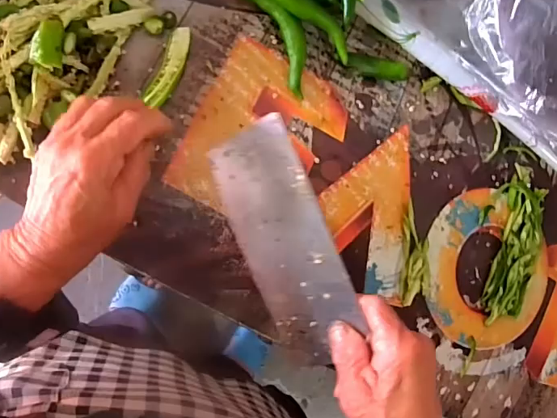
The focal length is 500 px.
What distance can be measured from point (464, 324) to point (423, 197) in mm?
119

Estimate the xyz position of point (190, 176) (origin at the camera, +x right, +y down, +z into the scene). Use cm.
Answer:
(-6.7, -2.5, 37.1)

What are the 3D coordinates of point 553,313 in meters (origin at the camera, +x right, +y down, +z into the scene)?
(0.286, 0.108, 0.447)

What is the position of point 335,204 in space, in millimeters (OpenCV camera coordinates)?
(46, -3, 397)

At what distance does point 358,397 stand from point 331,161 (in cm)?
18.7

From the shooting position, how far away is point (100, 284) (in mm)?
1102

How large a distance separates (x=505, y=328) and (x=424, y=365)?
0.18 metres

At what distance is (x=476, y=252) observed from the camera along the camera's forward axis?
42.5 cm

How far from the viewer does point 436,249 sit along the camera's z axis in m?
0.41

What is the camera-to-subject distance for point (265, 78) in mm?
389

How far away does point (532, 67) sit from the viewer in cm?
32.9

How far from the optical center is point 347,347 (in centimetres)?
31.5

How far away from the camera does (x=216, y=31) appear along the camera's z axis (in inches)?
15.09

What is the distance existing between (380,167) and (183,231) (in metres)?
0.17

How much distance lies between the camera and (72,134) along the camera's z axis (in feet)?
0.92

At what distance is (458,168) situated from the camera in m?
0.42
